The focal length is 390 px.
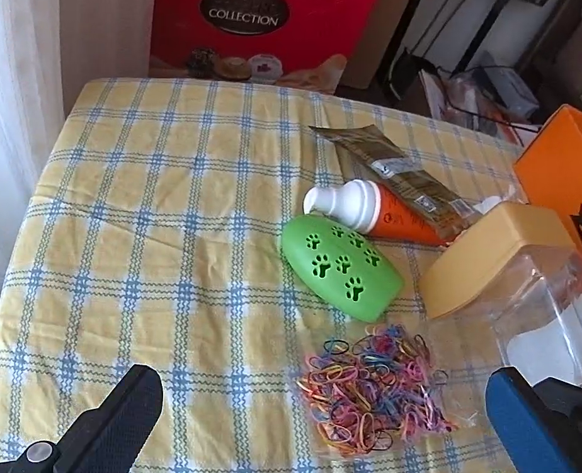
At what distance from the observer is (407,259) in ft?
0.806

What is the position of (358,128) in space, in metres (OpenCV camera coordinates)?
(0.054, -0.090, 0.310)

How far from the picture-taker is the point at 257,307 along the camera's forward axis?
200mm

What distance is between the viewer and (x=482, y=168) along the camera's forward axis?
0.331 meters

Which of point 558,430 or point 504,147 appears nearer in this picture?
point 558,430

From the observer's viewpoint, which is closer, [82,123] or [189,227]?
[189,227]

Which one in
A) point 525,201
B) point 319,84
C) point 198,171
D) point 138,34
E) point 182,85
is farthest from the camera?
point 319,84

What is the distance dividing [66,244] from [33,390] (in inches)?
3.26

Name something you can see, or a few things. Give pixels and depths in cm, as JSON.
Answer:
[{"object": "checked tablecloth", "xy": [176, 205], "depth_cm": 22.7}, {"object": "green paw-print case", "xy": [342, 268], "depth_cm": 20.1}, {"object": "orange-and-white bottle", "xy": [371, 211], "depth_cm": 22.4}]

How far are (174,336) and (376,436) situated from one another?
0.353 feet

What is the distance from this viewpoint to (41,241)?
0.192 m

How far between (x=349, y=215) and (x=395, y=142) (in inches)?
4.84

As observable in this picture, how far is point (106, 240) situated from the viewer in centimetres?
20.3

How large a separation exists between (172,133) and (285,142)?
0.082 metres

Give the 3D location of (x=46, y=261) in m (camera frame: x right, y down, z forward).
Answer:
(-0.137, 0.012, 0.186)

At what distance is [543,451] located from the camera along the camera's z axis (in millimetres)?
65

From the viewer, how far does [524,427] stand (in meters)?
0.076

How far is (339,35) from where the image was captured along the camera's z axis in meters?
0.482
